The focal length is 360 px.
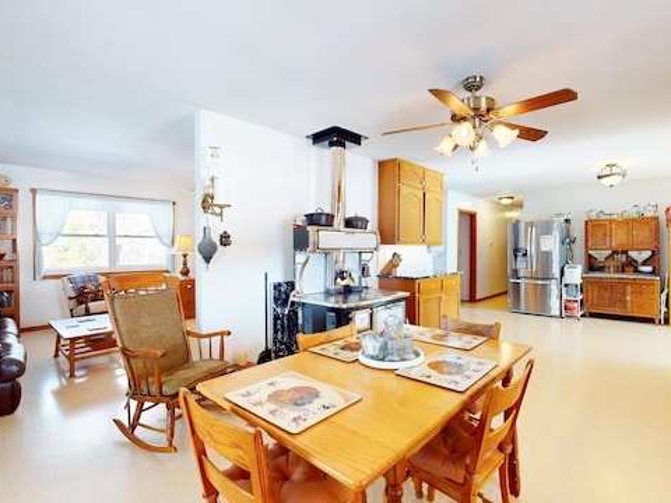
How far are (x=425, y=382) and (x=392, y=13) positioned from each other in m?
1.72

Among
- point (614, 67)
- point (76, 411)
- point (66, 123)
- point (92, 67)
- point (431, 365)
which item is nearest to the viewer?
point (431, 365)

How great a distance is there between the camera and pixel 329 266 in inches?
154

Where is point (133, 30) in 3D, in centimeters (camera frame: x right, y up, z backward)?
(-104, 116, -203)

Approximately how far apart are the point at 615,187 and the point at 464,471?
260 inches

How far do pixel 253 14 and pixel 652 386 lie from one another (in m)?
4.13

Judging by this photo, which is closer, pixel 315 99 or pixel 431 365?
pixel 431 365

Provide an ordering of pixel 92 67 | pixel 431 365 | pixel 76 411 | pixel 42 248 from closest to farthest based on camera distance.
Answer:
pixel 431 365 → pixel 92 67 → pixel 76 411 → pixel 42 248

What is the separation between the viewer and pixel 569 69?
2147mm

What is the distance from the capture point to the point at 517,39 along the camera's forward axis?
187cm

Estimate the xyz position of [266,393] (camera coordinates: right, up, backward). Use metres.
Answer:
(-0.26, -0.55, -1.44)

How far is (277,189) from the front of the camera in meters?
3.69

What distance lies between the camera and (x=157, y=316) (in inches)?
111

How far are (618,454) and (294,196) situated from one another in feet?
10.9

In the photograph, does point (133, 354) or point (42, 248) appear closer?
point (133, 354)

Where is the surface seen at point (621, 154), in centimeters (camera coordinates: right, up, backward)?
(343, 117, -402)

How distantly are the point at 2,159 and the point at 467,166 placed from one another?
6.11 meters

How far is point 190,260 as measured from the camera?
6.88 meters

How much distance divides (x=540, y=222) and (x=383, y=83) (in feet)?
16.2

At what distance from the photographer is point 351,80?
246cm

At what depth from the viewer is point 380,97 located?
2692mm

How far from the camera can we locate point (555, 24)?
5.64 feet
